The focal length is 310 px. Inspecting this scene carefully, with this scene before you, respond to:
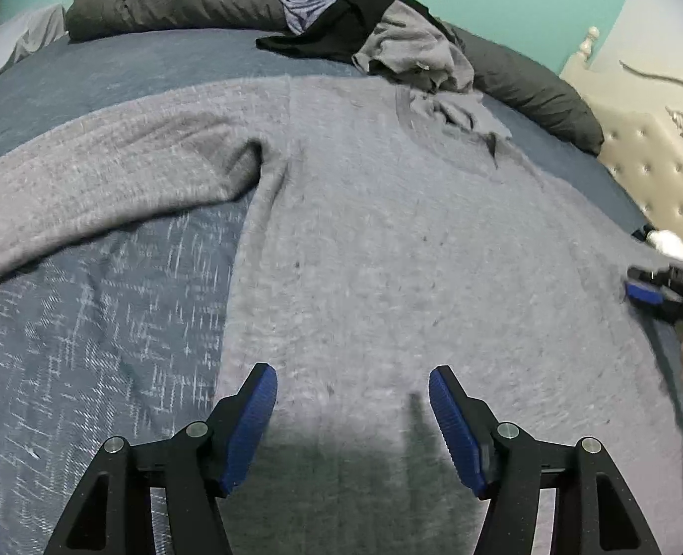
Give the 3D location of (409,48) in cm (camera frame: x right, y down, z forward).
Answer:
(12.7, -44.4, 45.9)

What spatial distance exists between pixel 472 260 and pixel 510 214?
0.121m

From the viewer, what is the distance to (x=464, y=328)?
0.167m

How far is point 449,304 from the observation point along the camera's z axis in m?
0.176

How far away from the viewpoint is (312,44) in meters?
0.498

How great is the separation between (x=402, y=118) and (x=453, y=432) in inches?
13.52

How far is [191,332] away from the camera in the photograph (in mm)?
133

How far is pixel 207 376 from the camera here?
0.406 ft

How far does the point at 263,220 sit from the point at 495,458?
156 mm

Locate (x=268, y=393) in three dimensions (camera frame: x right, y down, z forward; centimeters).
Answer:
(-2.6, 4.1, 10.1)

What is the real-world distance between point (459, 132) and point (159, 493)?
19.25 inches

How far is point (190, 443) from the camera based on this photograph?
0.214ft

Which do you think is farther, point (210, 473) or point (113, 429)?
point (113, 429)

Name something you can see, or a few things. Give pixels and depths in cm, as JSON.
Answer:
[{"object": "grey sweater", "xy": [375, 257], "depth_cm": 17.9}]

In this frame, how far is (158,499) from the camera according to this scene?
8.2cm

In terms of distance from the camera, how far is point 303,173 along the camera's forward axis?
18.8 cm

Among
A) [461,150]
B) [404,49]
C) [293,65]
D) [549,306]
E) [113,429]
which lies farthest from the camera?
[404,49]

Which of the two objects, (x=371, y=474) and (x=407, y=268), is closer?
(x=371, y=474)
